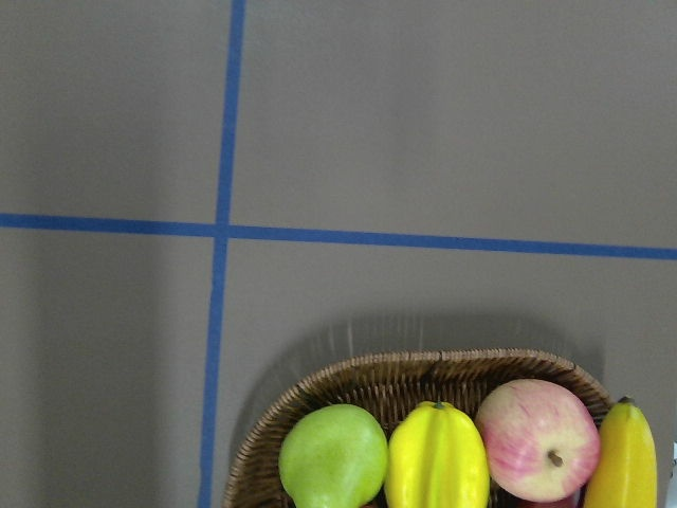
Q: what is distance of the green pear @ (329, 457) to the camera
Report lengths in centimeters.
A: Approx. 31.9 centimeters.
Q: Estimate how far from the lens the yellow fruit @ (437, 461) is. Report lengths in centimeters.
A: Approx. 32.6 centimeters.
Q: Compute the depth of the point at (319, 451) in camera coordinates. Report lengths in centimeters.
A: Approx. 32.3 centimeters.
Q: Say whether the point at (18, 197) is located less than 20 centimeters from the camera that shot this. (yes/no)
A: No.
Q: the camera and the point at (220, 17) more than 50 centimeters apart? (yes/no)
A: No.
